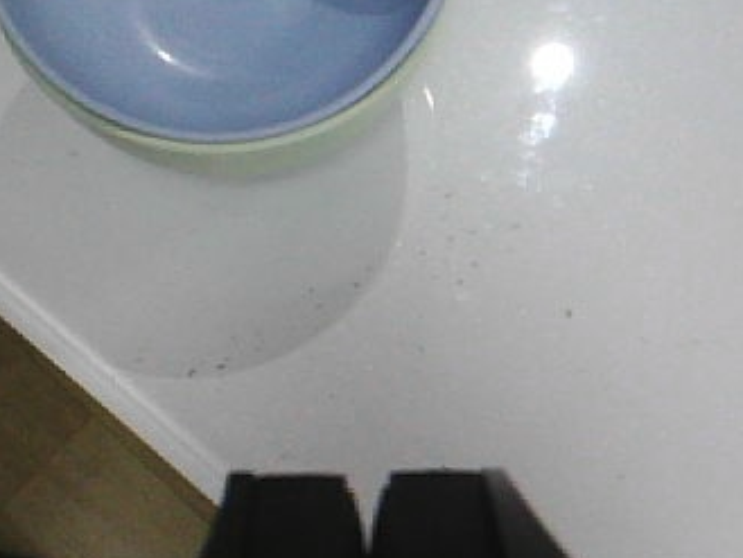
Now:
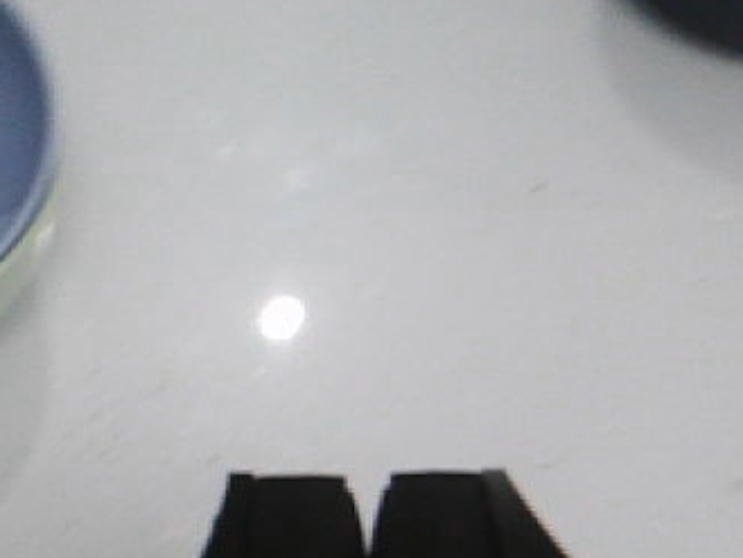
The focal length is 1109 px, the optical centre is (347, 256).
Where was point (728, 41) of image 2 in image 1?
out of view
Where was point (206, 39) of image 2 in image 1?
out of view
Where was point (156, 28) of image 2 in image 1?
out of view
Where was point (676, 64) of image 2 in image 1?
out of view
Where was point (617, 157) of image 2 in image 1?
out of view
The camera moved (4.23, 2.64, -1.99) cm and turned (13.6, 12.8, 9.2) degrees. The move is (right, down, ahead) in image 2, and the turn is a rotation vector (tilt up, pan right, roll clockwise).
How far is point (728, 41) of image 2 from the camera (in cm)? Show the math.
In image 1: out of view, so can't triangulate
Estimated depth ≈ 48.9 cm
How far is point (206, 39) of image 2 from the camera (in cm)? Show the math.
In image 1: out of view, so can't triangulate
Estimated depth ≈ 47.6 cm
